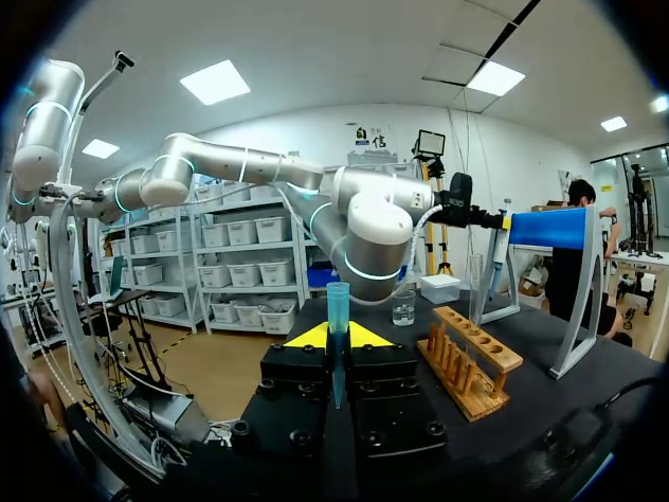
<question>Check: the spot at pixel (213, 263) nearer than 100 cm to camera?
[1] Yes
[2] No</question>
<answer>2</answer>
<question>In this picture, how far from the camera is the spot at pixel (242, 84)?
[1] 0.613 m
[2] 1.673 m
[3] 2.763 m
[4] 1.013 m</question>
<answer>2</answer>
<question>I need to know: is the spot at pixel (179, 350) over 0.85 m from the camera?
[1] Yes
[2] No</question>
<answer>1</answer>
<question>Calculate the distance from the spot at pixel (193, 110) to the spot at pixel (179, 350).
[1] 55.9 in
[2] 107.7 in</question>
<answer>2</answer>
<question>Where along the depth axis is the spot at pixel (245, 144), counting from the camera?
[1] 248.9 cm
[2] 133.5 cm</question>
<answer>1</answer>
